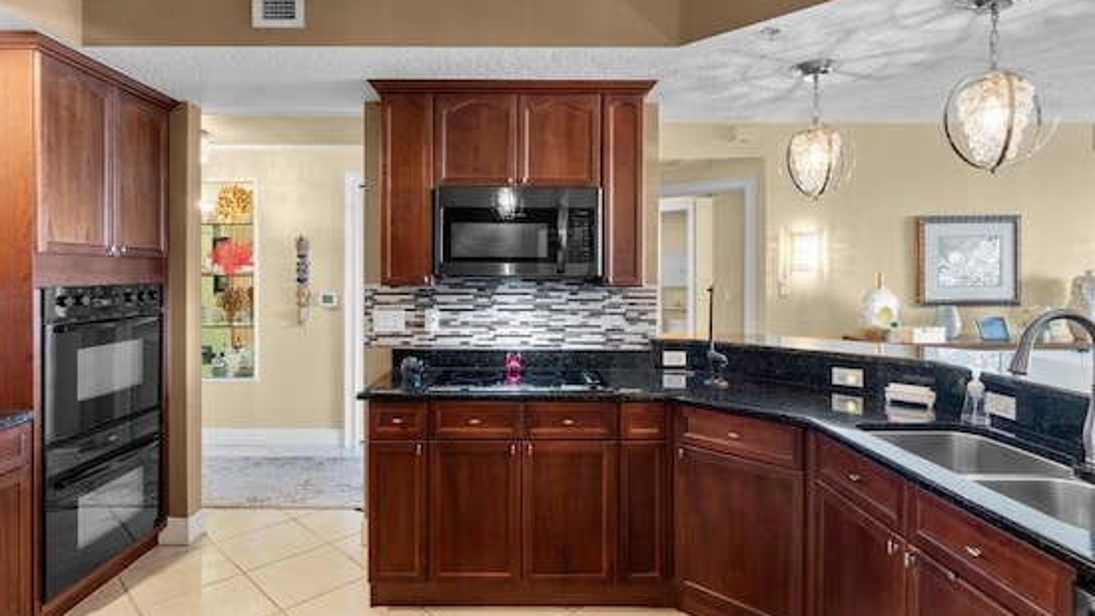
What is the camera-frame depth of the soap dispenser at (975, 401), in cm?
211.3
